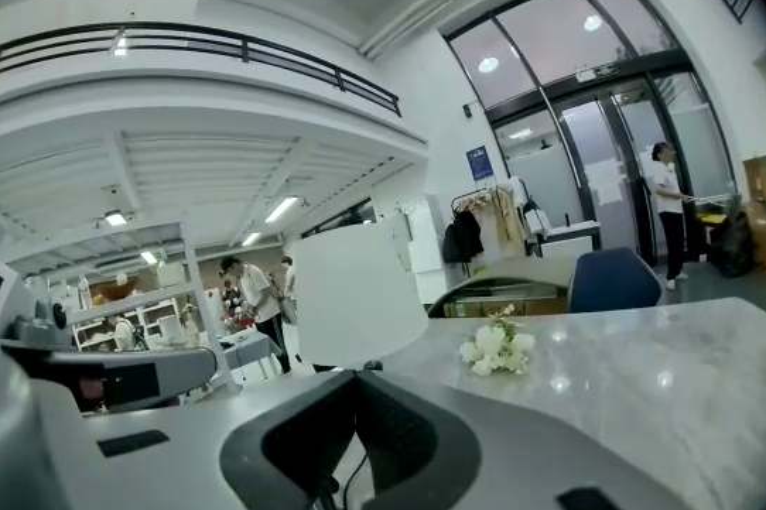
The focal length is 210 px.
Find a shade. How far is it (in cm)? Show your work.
Position in the image: (358, 291)
Endpoints: (340, 227), (370, 361)
Apparent span = √((370 − 340)² + (361 − 227)²) = 137 px
Real span ≈ 17.4 cm
Depth = focal length × real span / apparent span = 210 × 17.4 / 137 = 26.7 cm
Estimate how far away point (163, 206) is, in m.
2.504
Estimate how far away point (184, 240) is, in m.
1.080
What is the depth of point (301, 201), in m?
3.579
